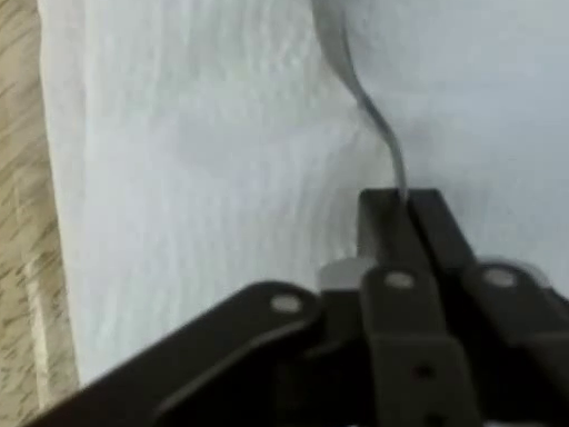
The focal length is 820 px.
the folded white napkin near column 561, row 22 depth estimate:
17.6 centimeters.
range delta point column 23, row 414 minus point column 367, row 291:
5.7 centimeters.
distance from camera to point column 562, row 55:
17.7 centimeters.
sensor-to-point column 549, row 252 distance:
18.1 centimeters.
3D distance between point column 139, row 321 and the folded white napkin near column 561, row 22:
11.2 centimeters.
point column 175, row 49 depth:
17.0 centimeters.
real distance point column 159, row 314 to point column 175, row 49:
5.6 centimeters.
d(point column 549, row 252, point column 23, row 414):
12.1 centimeters.
